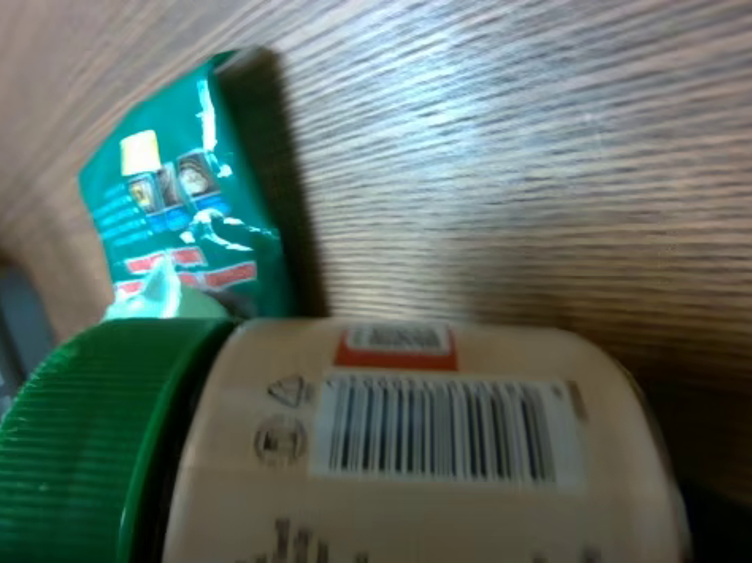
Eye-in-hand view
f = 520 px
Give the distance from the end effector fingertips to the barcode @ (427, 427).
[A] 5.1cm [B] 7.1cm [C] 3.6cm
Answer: C
